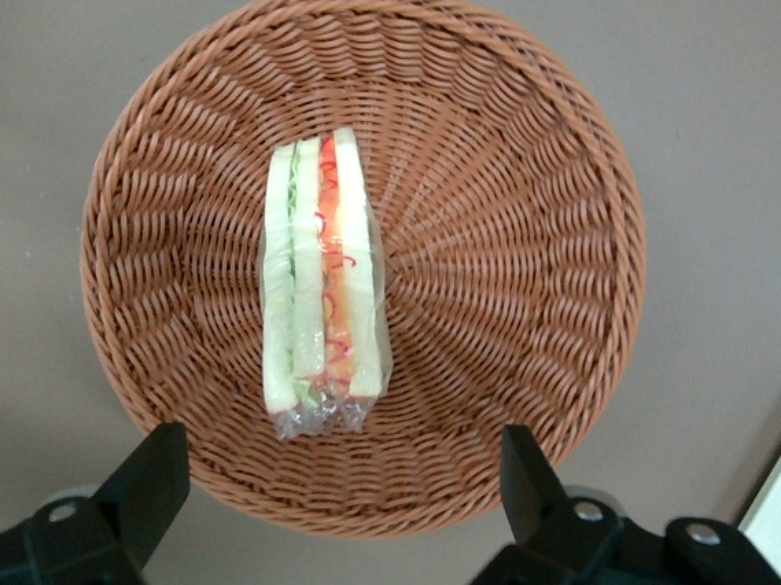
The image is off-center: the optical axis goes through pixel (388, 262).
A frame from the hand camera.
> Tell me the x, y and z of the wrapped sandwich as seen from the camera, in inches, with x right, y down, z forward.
(-1.1, 0.3, 9.1)
